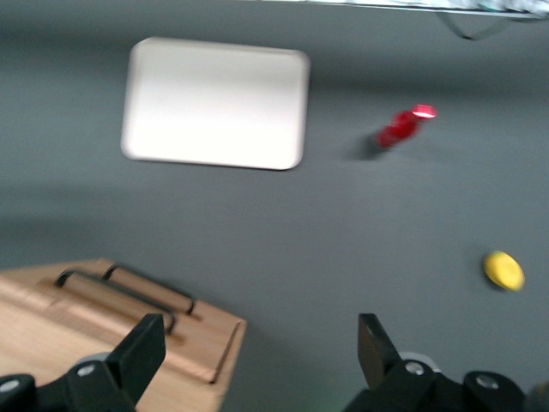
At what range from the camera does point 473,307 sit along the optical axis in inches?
28.83

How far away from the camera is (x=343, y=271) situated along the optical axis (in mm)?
726

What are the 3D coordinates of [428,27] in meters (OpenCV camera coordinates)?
(0.351, -0.417, 0.765)

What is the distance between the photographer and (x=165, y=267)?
0.713 m

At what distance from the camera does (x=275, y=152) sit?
0.734 metres

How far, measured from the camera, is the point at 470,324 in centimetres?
73.0

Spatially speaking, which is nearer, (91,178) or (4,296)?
(4,296)

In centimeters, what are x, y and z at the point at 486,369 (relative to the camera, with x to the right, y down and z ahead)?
(46.2, 36.2, 72.6)

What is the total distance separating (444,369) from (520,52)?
75.1 centimetres

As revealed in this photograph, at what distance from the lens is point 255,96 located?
740 millimetres

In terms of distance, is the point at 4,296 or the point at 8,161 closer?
the point at 4,296

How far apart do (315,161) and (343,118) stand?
120 mm

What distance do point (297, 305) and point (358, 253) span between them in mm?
176

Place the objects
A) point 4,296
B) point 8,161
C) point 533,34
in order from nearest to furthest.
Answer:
point 4,296 → point 8,161 → point 533,34

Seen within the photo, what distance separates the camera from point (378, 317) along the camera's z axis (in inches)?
28.49

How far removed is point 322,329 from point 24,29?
0.935 meters

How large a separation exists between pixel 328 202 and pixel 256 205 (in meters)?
0.159

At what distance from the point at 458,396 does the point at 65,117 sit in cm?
85.5

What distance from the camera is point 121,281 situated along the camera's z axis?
590 millimetres

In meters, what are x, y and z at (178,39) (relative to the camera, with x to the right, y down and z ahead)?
(-0.225, -0.376, 0.742)

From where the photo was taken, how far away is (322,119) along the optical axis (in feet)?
2.440

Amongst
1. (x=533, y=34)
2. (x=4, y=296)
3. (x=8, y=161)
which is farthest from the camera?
(x=533, y=34)
